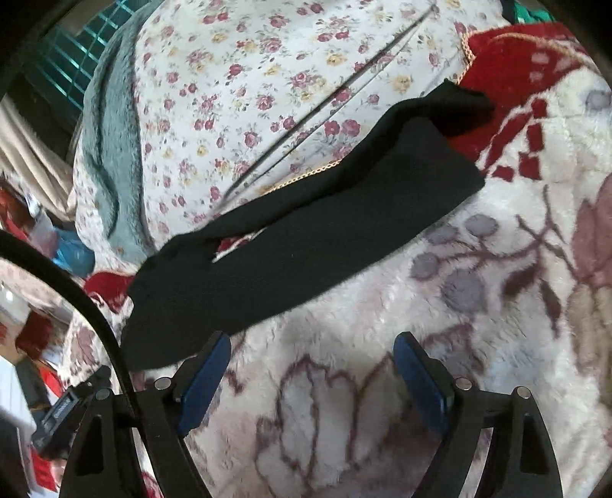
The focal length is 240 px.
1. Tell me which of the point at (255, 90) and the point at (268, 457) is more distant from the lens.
point at (255, 90)
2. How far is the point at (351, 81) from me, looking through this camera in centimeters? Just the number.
23.3
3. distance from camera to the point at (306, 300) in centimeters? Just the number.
16.7
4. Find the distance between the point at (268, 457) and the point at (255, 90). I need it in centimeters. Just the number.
43.2
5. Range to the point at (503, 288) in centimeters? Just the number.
10.1
